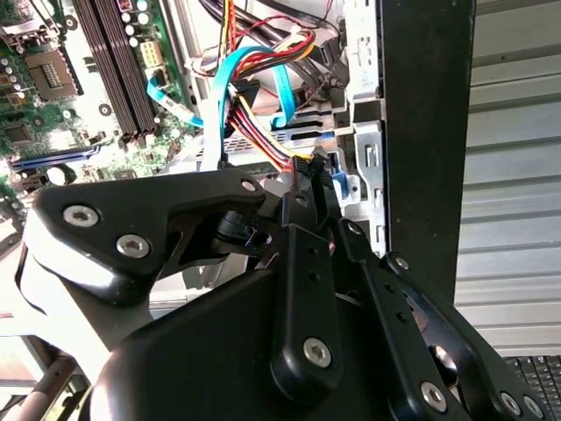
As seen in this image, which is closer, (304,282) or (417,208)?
(304,282)

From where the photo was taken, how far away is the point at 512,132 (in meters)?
0.318

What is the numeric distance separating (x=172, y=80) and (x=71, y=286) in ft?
0.910

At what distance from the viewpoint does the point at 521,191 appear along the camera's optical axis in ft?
1.134

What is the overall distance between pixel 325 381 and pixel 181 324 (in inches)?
1.12

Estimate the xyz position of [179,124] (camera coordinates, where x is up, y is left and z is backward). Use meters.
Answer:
(0.079, 0.094, -0.326)

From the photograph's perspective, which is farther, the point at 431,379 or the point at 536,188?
the point at 536,188

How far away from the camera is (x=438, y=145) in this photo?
15.6cm

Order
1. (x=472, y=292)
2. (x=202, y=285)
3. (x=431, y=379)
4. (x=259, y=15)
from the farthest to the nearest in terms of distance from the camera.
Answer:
(x=472, y=292) → (x=259, y=15) → (x=202, y=285) → (x=431, y=379)

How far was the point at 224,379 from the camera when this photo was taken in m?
0.060

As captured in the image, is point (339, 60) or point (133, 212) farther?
point (339, 60)

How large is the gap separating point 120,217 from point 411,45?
12.6 centimetres

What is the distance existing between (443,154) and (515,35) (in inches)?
8.15

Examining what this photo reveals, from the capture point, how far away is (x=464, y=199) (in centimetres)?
35.6

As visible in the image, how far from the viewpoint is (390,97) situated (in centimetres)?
14.8

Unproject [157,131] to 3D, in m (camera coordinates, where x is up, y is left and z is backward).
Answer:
(0.072, 0.114, -0.323)

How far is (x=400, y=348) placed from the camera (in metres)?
0.076

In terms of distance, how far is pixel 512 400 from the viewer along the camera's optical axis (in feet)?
0.268

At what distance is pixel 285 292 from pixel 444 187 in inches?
4.75

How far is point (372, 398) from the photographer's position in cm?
7.1

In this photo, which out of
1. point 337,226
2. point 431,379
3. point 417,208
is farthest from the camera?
point 417,208

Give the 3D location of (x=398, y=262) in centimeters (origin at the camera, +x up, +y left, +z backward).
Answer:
(-1.9, -4.2, -12.3)
